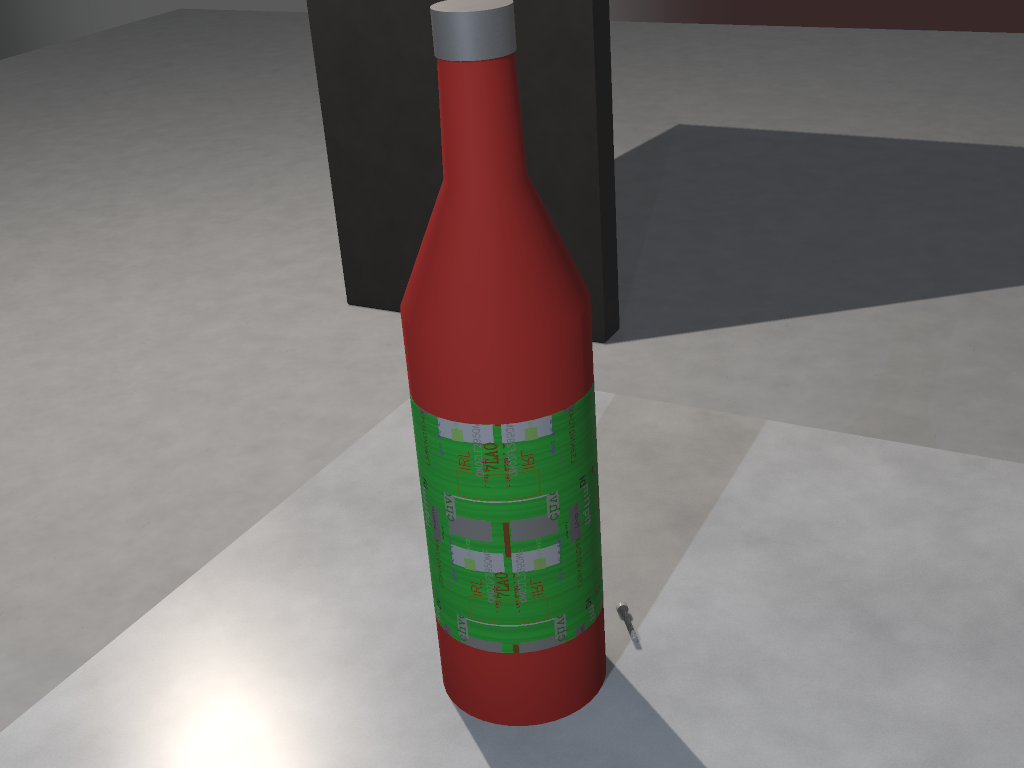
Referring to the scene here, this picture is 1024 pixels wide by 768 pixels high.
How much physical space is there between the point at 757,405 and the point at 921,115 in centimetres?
183.1

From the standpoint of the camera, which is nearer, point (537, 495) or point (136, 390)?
point (537, 495)

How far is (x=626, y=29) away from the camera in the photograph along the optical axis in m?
4.911

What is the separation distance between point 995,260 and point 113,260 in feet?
6.342

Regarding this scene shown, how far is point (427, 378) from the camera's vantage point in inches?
19.37

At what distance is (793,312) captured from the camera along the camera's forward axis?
7.888 ft

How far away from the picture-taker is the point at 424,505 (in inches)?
21.02

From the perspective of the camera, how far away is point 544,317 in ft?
1.561

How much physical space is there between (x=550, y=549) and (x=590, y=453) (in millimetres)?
42

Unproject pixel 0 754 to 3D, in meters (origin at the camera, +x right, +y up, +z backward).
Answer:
(-0.226, -0.164, -0.560)

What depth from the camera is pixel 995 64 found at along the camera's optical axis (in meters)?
4.022

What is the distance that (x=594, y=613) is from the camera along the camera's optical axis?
0.551 metres

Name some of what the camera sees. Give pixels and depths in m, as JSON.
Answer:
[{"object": "bolt", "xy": [623, 612], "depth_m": 0.616}]

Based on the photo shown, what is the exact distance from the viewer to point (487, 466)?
19.54 inches

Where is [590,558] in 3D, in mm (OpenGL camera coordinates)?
(33, -74, -537)

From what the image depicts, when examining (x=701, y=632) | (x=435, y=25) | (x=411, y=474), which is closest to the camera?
(x=435, y=25)

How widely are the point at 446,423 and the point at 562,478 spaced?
5.2 centimetres

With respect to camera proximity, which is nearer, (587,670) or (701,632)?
(587,670)
